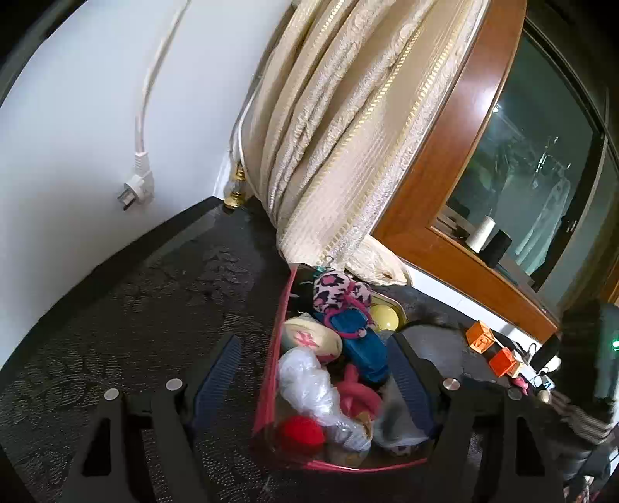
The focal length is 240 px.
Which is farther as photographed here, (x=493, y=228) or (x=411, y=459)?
(x=493, y=228)

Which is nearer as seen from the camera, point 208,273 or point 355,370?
point 355,370

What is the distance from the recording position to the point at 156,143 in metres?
0.23

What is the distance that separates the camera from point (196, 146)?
0.33 metres

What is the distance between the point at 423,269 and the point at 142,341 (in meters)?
0.59

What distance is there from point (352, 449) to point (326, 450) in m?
0.02

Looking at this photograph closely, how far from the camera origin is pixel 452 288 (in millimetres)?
586

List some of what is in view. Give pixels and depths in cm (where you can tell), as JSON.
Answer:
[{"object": "blue slipper", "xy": [364, 348], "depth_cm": 23.0}, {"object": "white plug", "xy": [135, 190], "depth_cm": 21.3}, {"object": "yellow ball", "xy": [383, 317], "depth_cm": 31.2}, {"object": "crumpled clear plastic bag", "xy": [310, 383]}, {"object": "red ball", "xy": [302, 433], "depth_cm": 14.6}, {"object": "cream curtain", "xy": [329, 136], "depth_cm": 28.3}]

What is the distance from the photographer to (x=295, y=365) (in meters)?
0.17

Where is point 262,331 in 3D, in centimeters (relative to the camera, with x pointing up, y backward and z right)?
(-6.9, -26.8, -5.9)

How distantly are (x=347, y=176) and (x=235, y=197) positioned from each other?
301 millimetres

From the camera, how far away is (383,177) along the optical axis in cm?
26.0

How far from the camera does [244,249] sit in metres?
0.39

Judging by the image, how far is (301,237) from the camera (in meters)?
0.31

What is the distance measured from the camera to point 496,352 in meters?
0.50

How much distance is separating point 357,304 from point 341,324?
0.088ft

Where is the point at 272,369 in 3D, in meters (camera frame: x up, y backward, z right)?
(-0.075, -0.170, -0.031)

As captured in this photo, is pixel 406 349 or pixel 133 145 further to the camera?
pixel 133 145
